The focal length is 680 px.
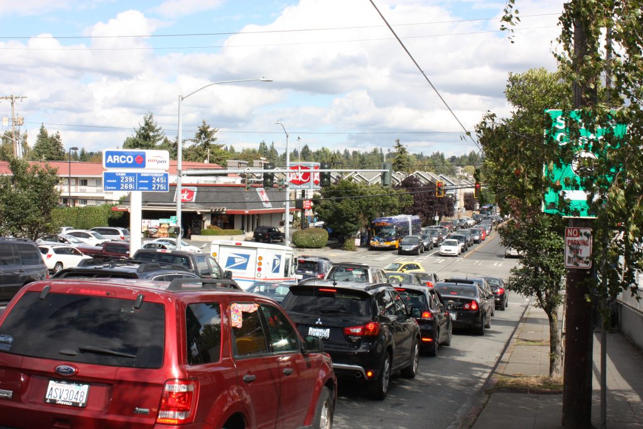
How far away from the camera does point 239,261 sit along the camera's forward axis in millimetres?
27406

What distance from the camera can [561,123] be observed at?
314 inches

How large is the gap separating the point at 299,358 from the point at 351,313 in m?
3.91

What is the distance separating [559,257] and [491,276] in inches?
1352

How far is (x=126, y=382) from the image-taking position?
4.62 m

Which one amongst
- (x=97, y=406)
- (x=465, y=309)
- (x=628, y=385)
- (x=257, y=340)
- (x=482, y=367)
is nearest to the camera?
(x=97, y=406)

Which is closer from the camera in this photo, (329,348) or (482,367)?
(329,348)

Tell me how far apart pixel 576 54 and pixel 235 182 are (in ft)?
213

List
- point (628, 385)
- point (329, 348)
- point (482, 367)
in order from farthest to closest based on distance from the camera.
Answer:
point (482, 367)
point (628, 385)
point (329, 348)

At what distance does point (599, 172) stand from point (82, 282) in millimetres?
4901

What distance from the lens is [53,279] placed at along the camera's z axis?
5.68 m

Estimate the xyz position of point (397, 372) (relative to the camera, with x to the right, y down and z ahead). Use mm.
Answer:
(1419, 2956, 12820)

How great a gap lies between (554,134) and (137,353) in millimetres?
5277

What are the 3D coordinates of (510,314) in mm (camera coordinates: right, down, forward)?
(8317, 4400, 30125)

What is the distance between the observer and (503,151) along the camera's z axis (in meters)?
8.12

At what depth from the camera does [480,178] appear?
26.8ft

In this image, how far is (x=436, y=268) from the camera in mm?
50469

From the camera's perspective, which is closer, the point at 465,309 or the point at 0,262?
the point at 0,262

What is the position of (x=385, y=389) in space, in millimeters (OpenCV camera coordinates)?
(1024, 2816, 10984)

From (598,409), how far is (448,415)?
2200 millimetres

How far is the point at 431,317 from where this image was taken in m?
15.9

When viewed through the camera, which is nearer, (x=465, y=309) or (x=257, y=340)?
(x=257, y=340)

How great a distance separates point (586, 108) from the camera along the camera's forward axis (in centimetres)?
702
